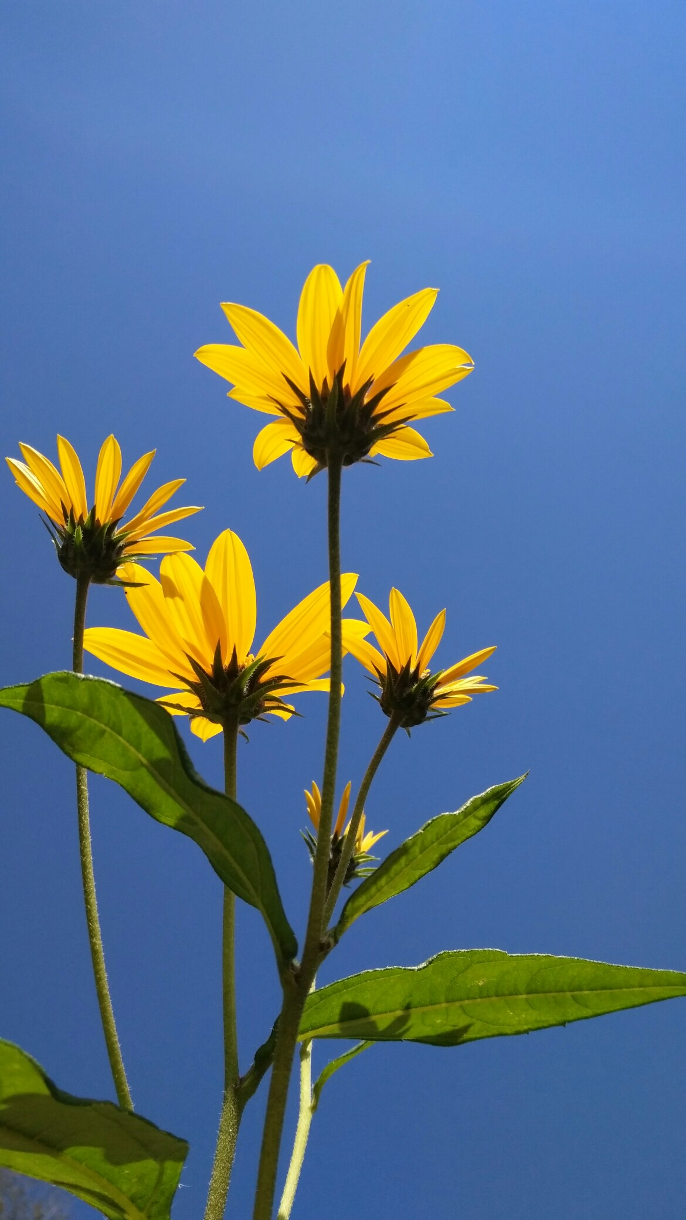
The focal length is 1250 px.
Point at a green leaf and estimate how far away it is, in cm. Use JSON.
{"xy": [425, 853], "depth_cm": 29.7}
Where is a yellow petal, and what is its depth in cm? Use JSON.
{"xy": [233, 590], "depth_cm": 35.3}
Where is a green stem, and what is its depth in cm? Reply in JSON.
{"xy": [92, 880], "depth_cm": 32.3}
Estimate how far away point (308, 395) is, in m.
0.338
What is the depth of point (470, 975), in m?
0.294
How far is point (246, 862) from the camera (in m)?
0.276
